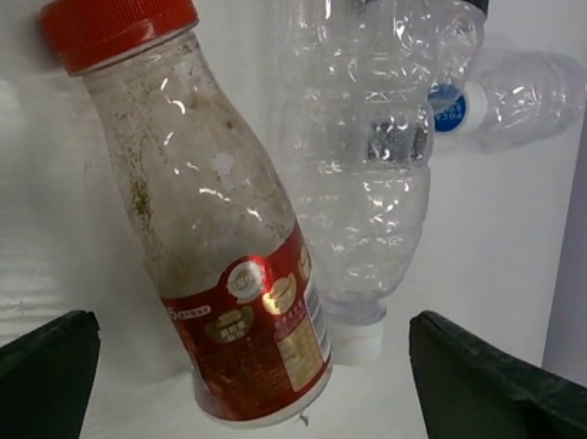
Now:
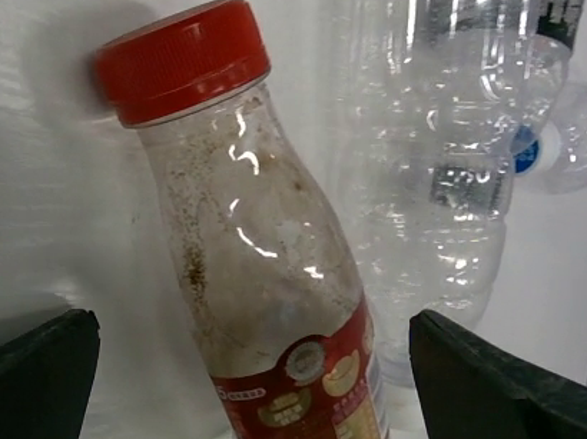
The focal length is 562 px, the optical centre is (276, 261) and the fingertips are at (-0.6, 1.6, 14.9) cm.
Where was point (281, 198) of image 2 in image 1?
[214, 133]
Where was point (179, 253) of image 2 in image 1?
[127, 188]
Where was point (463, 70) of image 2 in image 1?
[377, 26]
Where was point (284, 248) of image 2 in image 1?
[218, 177]
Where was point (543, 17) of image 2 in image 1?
out of view
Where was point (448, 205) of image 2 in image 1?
[374, 149]
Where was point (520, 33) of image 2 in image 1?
out of view
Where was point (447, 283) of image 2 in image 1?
[378, 223]
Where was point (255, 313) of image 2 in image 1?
[197, 237]
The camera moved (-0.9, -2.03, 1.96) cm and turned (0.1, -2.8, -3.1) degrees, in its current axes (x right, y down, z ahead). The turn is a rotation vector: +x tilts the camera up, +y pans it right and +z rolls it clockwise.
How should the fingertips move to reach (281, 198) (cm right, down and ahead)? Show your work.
Match in image 1: (214, 133)
Lens distortion: small
Without the rotation = (214, 133) rotated by (-0.1, 2.8, 3.1) degrees = (249, 132)
Disparity in y = 132 - 198 = -66 px
Pixels from centre = 132 - 261 = -129 px
Depth = (focal length * move down - pixels from centre * move ahead) / disparity = (562 * (-2.03) - (-129) * 1.96) / (-66) = (-1140.86 - (-252.84)) / (-66) = -888.02 / (-66) = 13.5 cm
Right of the camera = (x - centre x) * depth / focal length = (281 - 276) * 13.5 / 562 = 0.1 cm
Down from the camera = (y - centre y) * depth / focal length = (198 - 261) * 13.5 / 562 = -1.5 cm
From the fingertips = (right, down, depth) - fingertips = (0.1, -1.5, 13.5) - (-0.6, 1.6, 14.9) = (0.7, -3.1, -1.4) cm
Would the fingertips close on that exact spot? no
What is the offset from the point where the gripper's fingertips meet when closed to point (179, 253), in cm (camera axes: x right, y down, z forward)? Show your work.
Match in image 1: (127, 188)
Lens distortion: small
Without the rotation = (127, 188) rotated by (-0.1, 2.8, 3.1) degrees = (160, 183)
Disparity in y = 183 - 253 = -70 px
Pixels from centre = 183 - 261 = -78 px
Depth = (focal length * move down - pixels from centre * move ahead) / disparity = (562 * (-2.03) - (-78) * 1.96) / (-70) = (-1140.86 - (-152.88)) / (-70) = -987.98 / (-70) = 14.1 cm
Right of the camera = (x - centre x) * depth / focal length = (179 - 276) * 14.1 / 562 = -2.4 cm
Down from the camera = (y - centre y) * depth / focal length = (253 - 261) * 14.1 / 562 = -0.2 cm
From the fingertips = (right, down, depth) - fingertips = (-2.4, -0.2, 14.1) - (-0.6, 1.6, 14.9) = (-1.8, -1.8, -0.8) cm
Would the fingertips close on that exact spot? no
